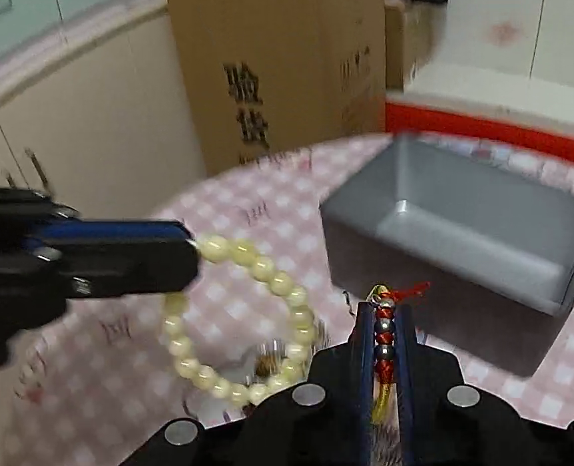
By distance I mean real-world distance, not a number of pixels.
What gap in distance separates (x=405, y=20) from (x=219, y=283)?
100.2 centimetres

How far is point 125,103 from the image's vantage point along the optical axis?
36.41 inches

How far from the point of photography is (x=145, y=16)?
86.8 cm

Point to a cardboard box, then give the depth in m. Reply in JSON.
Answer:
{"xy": [276, 60], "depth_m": 0.823}

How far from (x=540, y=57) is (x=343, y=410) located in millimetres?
1426

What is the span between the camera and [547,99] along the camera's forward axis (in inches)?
39.63

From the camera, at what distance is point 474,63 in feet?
4.047

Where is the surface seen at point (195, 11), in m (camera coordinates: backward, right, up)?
(-0.845, -0.237, 0.500)

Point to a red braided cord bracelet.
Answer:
[386, 340]

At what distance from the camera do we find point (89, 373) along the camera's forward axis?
246 millimetres

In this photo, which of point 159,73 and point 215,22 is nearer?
point 215,22

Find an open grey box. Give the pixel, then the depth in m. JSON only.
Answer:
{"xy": [469, 240], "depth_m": 0.271}

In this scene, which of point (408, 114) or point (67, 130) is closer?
point (67, 130)

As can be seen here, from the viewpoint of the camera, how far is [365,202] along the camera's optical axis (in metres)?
0.266

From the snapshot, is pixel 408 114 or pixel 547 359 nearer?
pixel 547 359

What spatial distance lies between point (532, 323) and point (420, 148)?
0.143 meters

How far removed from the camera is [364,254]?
219 millimetres

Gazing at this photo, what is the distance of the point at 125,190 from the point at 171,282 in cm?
97.1

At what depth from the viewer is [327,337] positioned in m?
0.241

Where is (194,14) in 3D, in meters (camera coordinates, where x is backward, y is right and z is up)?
(-0.854, -0.241, 0.496)
